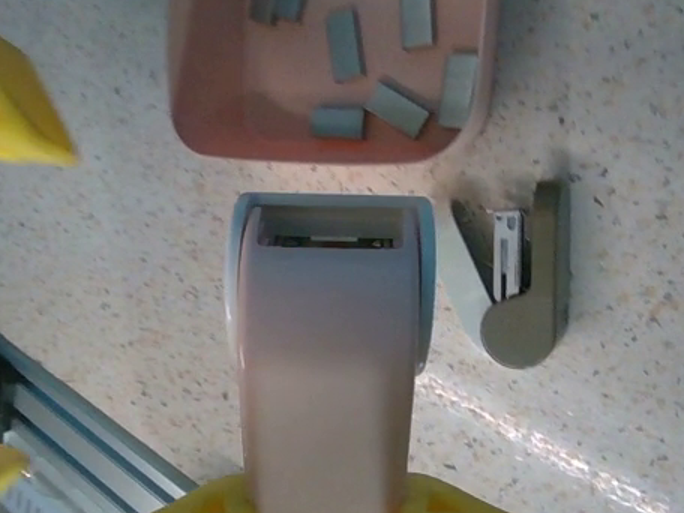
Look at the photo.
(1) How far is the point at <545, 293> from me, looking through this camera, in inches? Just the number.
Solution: 8
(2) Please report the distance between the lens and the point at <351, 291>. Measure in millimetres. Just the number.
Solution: 71
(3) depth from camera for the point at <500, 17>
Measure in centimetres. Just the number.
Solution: 22
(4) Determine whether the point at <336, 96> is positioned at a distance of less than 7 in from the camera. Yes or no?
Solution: No
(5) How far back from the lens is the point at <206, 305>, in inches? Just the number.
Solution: 12
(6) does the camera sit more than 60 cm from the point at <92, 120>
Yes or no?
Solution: No
